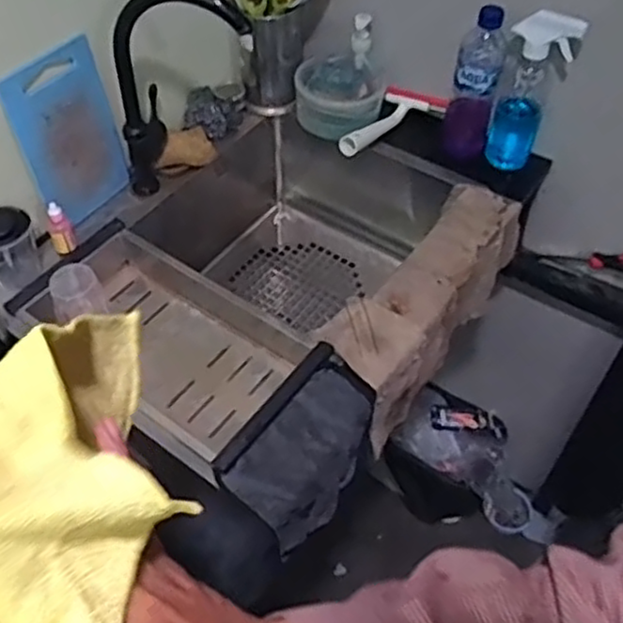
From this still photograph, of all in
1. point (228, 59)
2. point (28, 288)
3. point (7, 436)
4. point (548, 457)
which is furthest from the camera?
point (548, 457)

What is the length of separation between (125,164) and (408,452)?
2.904 ft

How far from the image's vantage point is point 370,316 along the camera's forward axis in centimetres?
88.8

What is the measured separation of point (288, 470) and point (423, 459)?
2.754 feet

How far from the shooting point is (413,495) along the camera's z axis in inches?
64.81

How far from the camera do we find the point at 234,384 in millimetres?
882

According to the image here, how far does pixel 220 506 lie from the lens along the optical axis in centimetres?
72.7

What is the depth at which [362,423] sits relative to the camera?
0.812 metres

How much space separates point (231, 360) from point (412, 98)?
0.515 m

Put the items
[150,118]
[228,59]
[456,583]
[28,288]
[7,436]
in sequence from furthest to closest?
[228,59]
[150,118]
[28,288]
[456,583]
[7,436]

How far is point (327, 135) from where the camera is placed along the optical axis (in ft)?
3.539

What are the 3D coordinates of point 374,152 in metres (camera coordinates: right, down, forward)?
(0.096, -0.244, 1.083)

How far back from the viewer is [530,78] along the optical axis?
0.969 m

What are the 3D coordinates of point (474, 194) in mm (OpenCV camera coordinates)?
(227, -164, 1008)

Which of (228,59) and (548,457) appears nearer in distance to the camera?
(228,59)

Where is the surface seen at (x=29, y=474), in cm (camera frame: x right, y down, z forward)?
(-10.8, 6.2, 26.4)

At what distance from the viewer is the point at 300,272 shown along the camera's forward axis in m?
1.181

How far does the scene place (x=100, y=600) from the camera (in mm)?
265

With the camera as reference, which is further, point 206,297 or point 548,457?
point 548,457

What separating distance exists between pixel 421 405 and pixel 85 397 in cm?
125.8

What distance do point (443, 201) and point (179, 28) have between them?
47.5cm

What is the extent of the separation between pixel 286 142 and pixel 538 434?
856mm

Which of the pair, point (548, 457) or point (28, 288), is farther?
point (548, 457)
